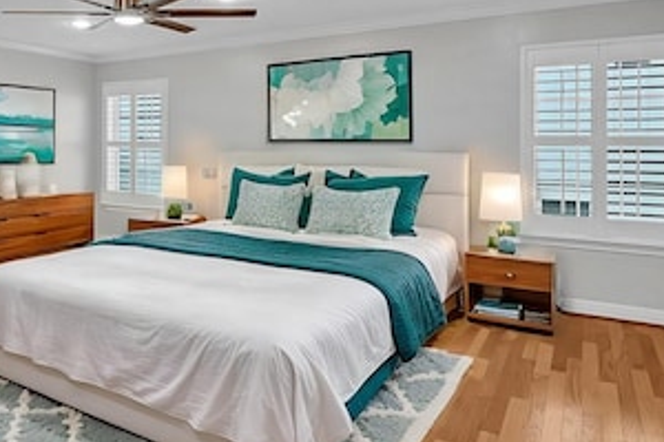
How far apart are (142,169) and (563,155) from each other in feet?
13.4

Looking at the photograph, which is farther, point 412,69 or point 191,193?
point 191,193

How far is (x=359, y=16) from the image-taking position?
4.97 metres

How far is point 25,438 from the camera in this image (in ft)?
8.01

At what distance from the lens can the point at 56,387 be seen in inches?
108

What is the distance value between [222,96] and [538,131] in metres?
2.83

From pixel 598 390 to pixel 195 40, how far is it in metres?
4.32

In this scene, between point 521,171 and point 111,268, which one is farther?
point 521,171

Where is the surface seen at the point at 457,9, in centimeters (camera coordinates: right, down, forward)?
(93, -168, 485)

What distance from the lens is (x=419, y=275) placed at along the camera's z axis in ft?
12.3

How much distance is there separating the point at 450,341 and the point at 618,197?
1.65 m

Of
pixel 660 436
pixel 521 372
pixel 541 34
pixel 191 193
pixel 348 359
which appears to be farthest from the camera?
pixel 191 193

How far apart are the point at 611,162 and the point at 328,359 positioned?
316 cm

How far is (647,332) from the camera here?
184 inches

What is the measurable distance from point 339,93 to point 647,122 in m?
2.19

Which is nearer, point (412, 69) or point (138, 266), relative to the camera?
point (138, 266)

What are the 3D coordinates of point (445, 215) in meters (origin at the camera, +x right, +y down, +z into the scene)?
(0.81, -0.07, 4.95)

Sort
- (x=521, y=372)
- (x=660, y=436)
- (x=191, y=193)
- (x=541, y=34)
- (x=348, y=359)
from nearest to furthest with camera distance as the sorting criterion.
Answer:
(x=348, y=359), (x=660, y=436), (x=521, y=372), (x=541, y=34), (x=191, y=193)

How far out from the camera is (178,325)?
7.80 feet

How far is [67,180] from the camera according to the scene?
624 centimetres

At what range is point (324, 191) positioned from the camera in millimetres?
4627

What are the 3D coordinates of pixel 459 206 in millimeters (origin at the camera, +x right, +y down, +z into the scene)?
(908, -140, 4927)

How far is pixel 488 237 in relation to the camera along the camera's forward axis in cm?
508
